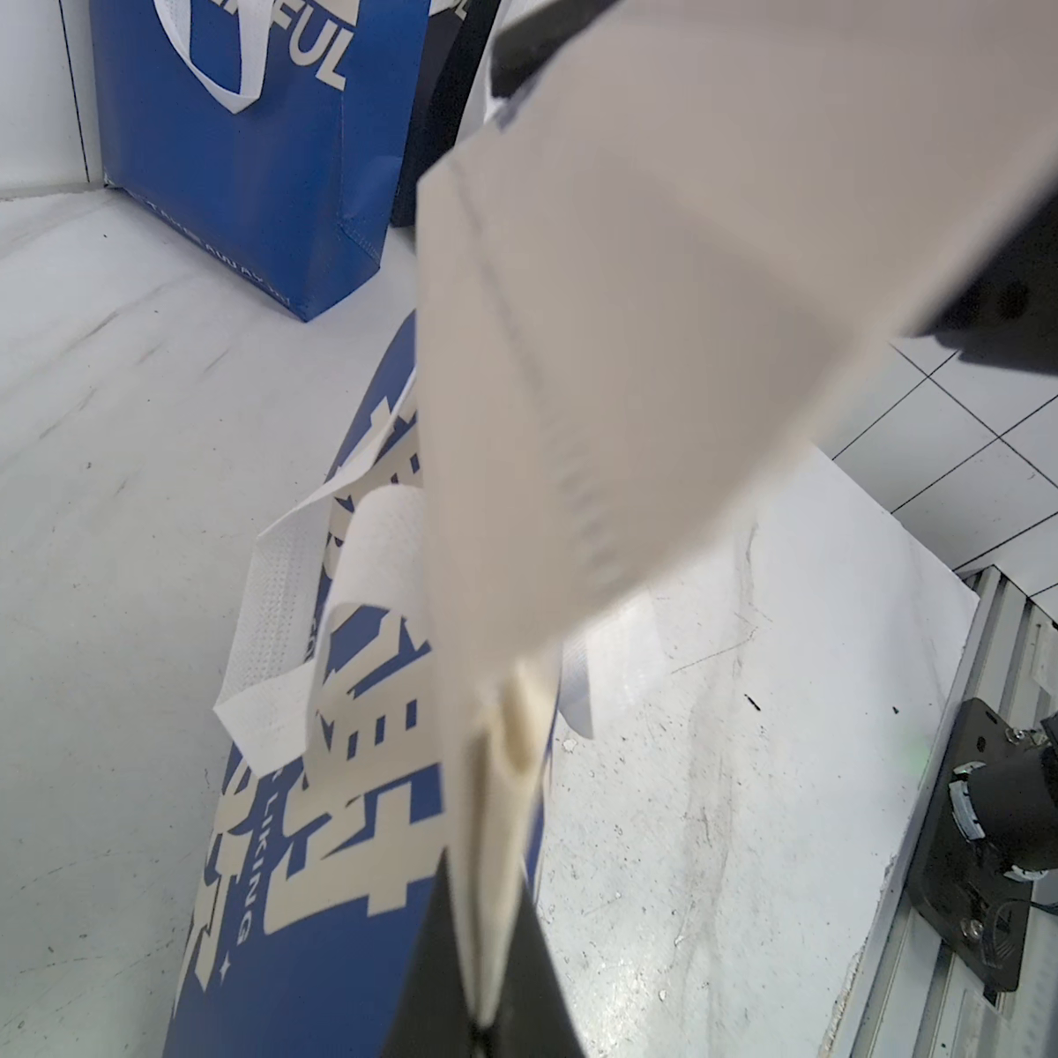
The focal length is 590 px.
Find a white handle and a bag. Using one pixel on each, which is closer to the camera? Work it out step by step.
White handle: pixel (250, 38), depth ≈ 34.3 cm
Bag: pixel (263, 163), depth ≈ 38.0 cm
Depths: 34.3 < 38.0
Answer: white handle
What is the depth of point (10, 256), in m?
0.384
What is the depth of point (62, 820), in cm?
23.9
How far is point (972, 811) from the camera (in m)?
0.394
